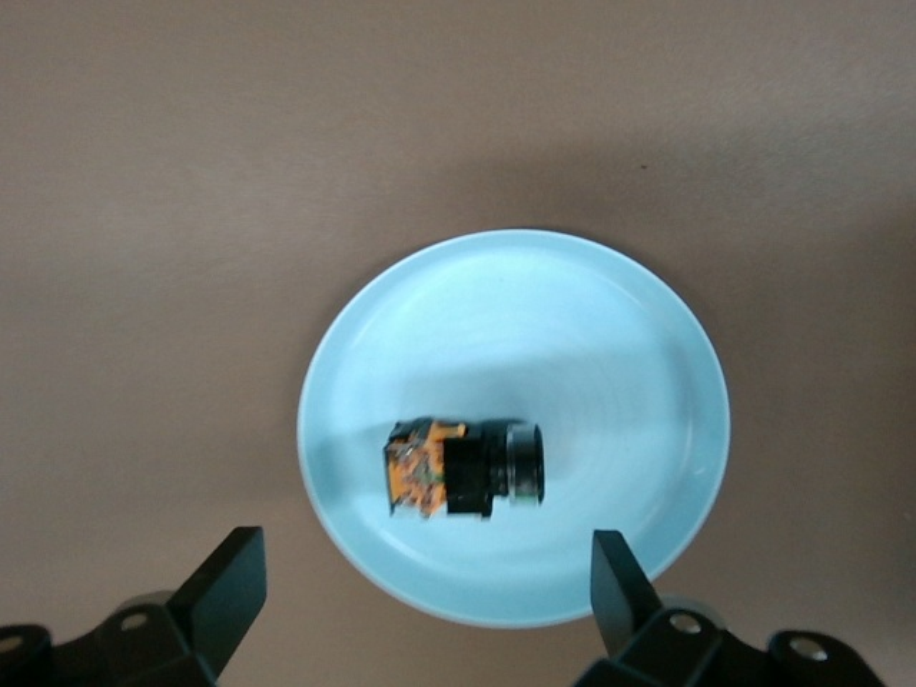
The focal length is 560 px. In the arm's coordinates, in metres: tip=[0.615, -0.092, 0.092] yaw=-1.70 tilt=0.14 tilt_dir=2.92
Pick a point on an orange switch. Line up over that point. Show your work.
Orange switch: pixel (463, 468)
Spot straight below the gripper: (439, 461)
Offset right in the image: about 0.010 m
Offset up in the image: about -0.003 m
Image right, in the arm's axes = (cos(yaw), sin(yaw)) = (cos(-1.70), sin(-1.70)) = (-0.129, -0.992)
Image up, in the arm's axes = (-sin(yaw), cos(yaw)) = (0.992, -0.129)
Move = offset right * image right + offset up * image up = 0.010 * (-0.129, -0.992) + (-0.003) * (0.992, -0.129) = (-0.004, -0.010) m
Goal = tip + move = (0.615, -0.092) + (-0.004, -0.010) = (0.611, -0.102) m
Distance to move = sqrt((-0.004)^2 + (-0.010)^2) = 0.011 m
Lined up already (within 0.02 m)? 0.011 < 0.02, so yes
